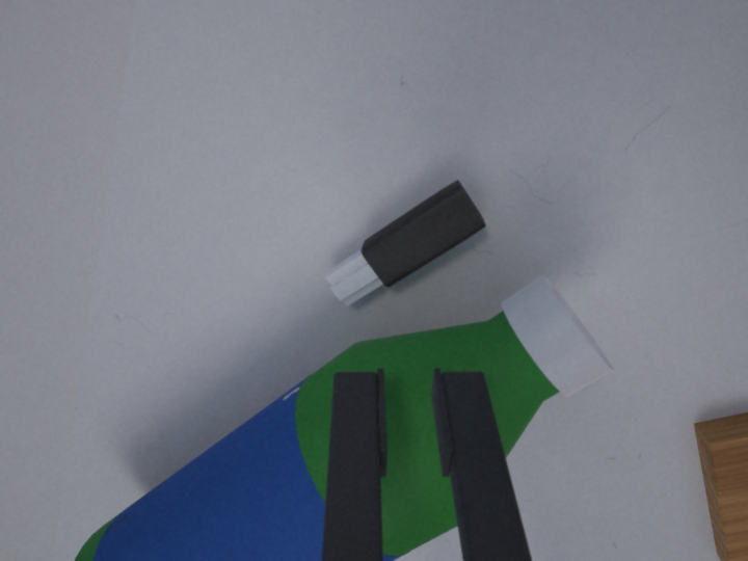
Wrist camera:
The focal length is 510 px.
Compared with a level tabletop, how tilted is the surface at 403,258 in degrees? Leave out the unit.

0

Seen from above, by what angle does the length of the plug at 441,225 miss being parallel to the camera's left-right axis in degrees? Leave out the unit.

36

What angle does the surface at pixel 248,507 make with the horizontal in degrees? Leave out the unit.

38

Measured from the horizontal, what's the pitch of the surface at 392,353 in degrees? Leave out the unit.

83

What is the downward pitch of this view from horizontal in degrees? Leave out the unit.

67

